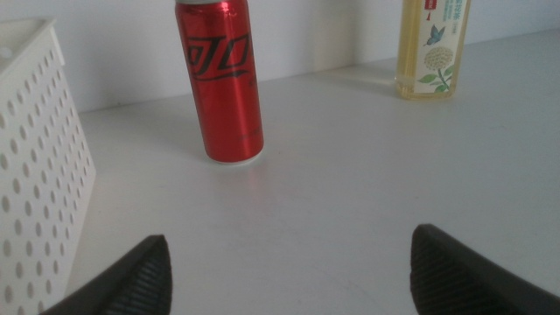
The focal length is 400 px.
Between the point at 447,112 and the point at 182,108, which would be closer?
the point at 447,112

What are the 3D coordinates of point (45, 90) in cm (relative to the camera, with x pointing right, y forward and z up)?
(-15.6, 26.6, 4.5)

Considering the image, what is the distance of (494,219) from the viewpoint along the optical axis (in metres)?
0.286

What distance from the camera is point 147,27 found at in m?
0.465

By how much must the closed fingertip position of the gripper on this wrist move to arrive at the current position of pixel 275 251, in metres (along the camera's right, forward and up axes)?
(-0.007, 0.155, -0.034)

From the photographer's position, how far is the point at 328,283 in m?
0.249

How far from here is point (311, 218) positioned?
0.300 metres

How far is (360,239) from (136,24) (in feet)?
1.171

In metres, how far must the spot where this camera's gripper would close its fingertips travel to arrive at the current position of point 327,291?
0.137

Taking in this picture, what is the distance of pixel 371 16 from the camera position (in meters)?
0.519

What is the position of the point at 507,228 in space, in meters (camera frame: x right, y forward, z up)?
(0.159, 0.277, -0.050)

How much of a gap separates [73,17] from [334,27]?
0.310 meters

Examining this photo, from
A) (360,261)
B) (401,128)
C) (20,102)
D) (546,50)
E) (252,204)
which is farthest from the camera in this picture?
(546,50)

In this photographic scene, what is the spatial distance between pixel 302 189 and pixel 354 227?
6.0cm

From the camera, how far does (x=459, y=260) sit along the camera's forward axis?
0.092 metres

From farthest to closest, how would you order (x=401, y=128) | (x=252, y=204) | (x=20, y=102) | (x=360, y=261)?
(x=401, y=128) → (x=252, y=204) → (x=360, y=261) → (x=20, y=102)

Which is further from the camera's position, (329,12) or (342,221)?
(329,12)

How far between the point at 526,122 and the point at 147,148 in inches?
15.00

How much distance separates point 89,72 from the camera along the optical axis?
18.85 inches

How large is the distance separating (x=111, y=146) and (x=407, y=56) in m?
0.327

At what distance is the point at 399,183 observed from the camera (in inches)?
12.92

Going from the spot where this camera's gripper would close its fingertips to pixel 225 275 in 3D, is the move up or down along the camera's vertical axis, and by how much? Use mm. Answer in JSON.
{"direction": "down", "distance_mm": 46}

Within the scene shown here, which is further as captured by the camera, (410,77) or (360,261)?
(410,77)

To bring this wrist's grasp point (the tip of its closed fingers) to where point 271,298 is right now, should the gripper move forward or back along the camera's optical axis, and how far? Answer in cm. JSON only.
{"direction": "forward", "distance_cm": 12.3}

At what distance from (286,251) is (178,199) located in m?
0.111

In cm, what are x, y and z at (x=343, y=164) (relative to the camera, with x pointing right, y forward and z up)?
(5.8, 35.9, -0.6)

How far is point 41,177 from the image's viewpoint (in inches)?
9.78
